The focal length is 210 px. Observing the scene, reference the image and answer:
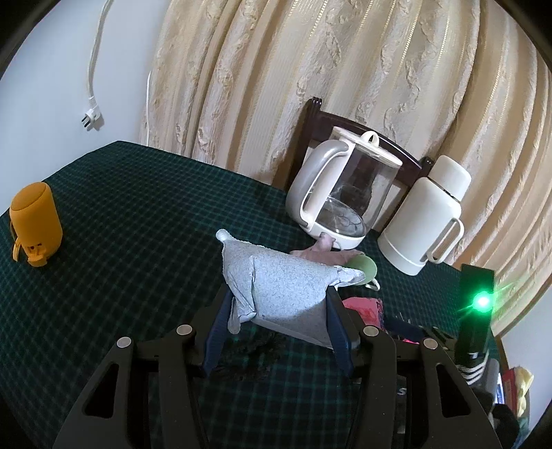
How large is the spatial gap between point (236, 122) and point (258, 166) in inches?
5.87

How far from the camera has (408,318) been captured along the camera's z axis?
10.96 inches

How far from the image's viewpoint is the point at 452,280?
432mm

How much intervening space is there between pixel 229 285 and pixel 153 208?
249mm

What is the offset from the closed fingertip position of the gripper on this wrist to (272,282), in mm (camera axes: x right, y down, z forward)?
(-2, -9, -19)

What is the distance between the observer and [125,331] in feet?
0.488

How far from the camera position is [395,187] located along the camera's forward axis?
0.561 m

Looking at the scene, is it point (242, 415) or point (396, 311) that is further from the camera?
point (396, 311)

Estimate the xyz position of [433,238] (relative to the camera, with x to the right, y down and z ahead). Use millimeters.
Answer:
(299, 8, 323)

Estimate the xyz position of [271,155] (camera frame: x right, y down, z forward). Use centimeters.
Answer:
(-1.1, -19.0, 49.2)

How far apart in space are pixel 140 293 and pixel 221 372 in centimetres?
11.6

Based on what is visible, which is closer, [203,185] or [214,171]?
[203,185]

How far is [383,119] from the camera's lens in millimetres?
480

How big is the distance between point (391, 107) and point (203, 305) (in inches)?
24.77

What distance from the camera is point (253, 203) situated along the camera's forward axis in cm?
38.6

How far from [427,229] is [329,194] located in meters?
0.208

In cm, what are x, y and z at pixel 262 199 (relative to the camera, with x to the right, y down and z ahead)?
(-2.7, -6.9, 40.7)

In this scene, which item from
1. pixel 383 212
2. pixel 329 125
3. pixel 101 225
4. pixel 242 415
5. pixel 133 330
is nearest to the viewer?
pixel 242 415

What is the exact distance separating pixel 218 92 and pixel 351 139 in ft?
1.167

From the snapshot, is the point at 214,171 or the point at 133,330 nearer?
the point at 133,330

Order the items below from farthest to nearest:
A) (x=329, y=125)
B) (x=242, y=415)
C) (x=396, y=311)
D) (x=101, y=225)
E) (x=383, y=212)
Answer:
(x=383, y=212) > (x=329, y=125) > (x=396, y=311) > (x=101, y=225) > (x=242, y=415)

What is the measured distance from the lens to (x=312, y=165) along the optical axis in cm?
26.2

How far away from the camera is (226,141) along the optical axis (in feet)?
1.806

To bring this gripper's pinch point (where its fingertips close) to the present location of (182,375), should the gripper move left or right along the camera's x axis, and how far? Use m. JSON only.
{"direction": "left", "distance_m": 0.029}

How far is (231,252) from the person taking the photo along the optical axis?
0.124 m

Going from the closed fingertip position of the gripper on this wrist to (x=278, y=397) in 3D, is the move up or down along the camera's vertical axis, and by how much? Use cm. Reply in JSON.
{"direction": "down", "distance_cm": 11.4}

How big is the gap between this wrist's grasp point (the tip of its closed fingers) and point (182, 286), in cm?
13.3
